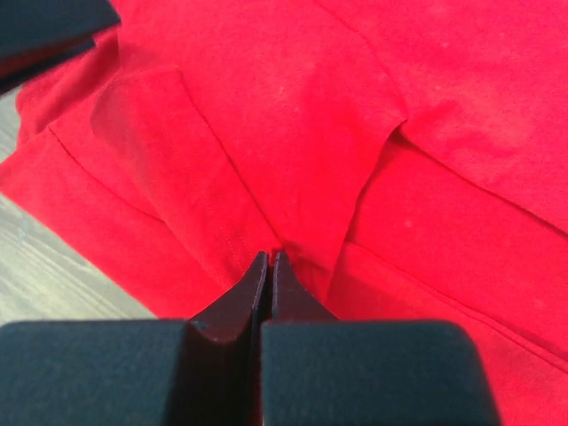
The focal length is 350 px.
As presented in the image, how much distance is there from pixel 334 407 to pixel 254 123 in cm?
15.5

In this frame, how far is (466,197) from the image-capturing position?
14.9 cm

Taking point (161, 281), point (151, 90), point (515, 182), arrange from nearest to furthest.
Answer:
point (515, 182) < point (151, 90) < point (161, 281)

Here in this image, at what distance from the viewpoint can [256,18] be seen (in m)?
0.18

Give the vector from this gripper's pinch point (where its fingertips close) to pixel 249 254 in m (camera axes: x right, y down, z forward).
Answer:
(-0.011, -0.001, 0.013)

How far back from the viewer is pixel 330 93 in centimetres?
15.5

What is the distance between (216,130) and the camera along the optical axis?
182mm

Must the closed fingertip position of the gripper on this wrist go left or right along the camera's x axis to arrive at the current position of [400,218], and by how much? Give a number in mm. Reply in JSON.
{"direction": "right", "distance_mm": 58}

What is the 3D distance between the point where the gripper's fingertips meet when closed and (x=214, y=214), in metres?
0.04

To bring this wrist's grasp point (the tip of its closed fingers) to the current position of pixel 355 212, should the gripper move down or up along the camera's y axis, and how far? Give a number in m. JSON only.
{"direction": "up", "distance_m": 0.021}

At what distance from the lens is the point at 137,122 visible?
181 millimetres

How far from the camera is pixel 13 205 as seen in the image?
280mm

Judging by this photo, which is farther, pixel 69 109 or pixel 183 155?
pixel 69 109

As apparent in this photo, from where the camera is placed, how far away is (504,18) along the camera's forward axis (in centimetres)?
14.3

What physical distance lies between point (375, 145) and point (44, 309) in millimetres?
269

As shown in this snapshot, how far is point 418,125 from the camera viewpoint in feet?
0.47

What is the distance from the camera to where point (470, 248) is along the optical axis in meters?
0.15

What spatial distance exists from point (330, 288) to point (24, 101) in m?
0.26

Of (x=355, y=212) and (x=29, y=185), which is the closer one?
(x=355, y=212)

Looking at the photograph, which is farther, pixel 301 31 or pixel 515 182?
pixel 301 31

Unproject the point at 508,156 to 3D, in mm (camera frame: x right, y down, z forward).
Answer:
(92, -24, 143)

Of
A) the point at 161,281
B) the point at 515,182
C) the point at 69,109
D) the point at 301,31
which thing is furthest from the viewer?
the point at 69,109

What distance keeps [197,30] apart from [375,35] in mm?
102

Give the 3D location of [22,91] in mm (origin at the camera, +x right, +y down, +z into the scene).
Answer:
(-197, -92, 257)

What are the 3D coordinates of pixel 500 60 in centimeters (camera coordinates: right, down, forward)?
(8.9, -6.4, 14.4)
